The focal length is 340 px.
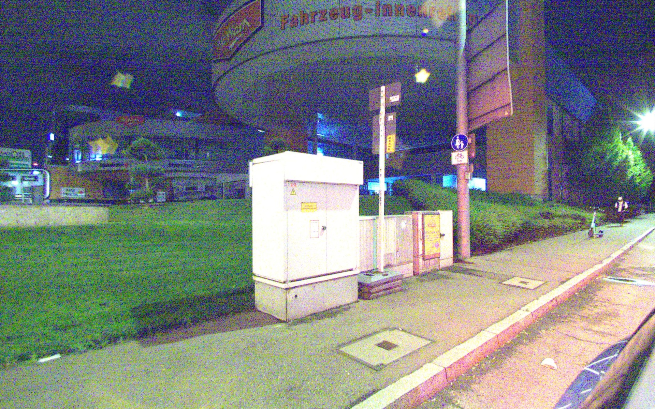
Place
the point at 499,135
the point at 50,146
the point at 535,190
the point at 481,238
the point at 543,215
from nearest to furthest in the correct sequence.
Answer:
the point at 481,238 < the point at 543,215 < the point at 535,190 < the point at 499,135 < the point at 50,146

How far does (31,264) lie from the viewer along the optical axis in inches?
180

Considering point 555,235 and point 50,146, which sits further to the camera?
point 50,146

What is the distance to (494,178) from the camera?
2587cm

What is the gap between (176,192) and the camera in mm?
64771

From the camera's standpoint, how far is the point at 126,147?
12.3 m

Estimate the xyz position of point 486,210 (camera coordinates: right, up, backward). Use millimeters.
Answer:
(5041, -282, -10444)

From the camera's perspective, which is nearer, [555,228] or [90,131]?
[555,228]

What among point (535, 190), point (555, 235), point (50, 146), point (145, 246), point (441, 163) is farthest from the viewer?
point (50, 146)

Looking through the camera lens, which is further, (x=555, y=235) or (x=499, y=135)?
(x=499, y=135)

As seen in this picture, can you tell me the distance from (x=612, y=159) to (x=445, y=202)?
26.1m

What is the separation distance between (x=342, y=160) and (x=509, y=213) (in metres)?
8.80

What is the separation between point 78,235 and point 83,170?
53.6 metres

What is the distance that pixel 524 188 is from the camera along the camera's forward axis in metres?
24.3

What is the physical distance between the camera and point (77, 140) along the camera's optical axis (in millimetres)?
51138

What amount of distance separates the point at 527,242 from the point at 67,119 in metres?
64.8

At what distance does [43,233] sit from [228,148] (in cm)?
6009

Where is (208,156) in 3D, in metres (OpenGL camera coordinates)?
(-20.56, 7.58, -60.60)

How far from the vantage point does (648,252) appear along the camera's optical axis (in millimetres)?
10015

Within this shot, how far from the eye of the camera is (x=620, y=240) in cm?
1239

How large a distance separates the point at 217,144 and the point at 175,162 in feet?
42.5

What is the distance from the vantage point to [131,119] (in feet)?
155

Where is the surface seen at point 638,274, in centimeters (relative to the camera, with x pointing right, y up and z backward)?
(653, -146, -700)
